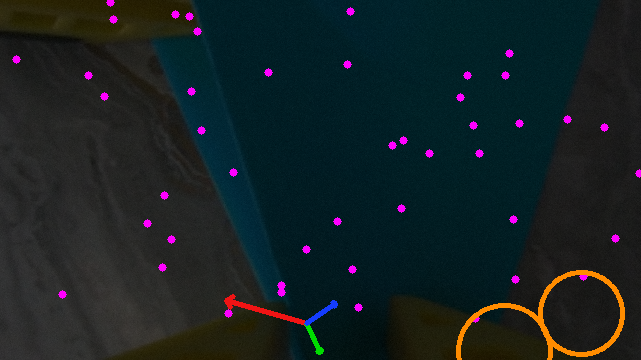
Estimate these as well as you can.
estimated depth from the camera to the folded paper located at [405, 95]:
9 centimetres
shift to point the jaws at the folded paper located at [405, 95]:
right 1 centimetre and up 4 centimetres
